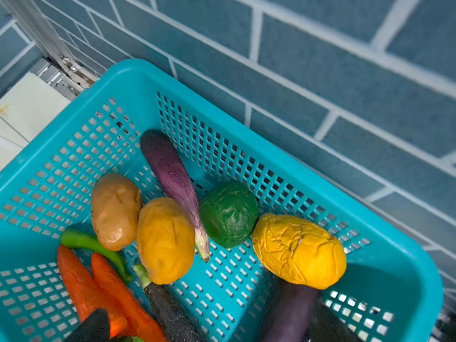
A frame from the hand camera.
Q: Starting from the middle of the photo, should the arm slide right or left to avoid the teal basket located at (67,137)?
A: Right.
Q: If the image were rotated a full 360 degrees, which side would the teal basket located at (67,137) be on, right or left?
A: Left.
